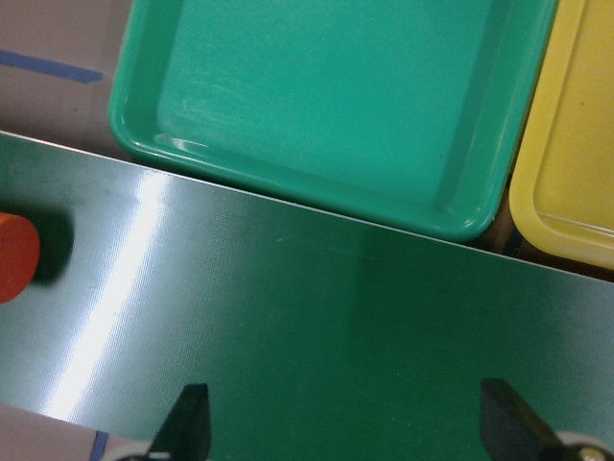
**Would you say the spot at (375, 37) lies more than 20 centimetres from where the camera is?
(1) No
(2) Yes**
(2) Yes

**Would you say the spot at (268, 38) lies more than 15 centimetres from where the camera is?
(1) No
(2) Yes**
(2) Yes

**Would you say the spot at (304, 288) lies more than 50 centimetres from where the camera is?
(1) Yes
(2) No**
(2) No

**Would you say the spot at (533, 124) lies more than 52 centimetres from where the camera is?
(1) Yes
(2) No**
(2) No

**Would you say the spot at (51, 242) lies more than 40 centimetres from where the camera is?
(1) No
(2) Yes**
(1) No

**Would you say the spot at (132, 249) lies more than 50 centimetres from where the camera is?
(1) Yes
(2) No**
(2) No

